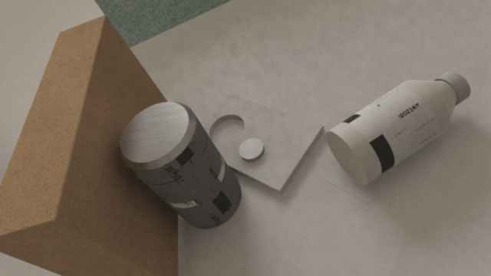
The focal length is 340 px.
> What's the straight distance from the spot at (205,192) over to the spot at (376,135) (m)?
0.15
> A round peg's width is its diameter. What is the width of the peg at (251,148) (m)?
0.03
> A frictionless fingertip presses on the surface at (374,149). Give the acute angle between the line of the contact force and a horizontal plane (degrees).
48
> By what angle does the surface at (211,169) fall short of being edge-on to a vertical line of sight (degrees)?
0
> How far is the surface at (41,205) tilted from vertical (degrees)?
90
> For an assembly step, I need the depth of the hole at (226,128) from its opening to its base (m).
0.01
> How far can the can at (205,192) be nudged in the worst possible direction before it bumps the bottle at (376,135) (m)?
0.10
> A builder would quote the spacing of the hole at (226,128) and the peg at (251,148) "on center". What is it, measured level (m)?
0.05
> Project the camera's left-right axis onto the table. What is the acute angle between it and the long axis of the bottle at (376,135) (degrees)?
28
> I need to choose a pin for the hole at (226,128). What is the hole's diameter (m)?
0.04
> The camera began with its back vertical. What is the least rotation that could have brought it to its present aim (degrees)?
49
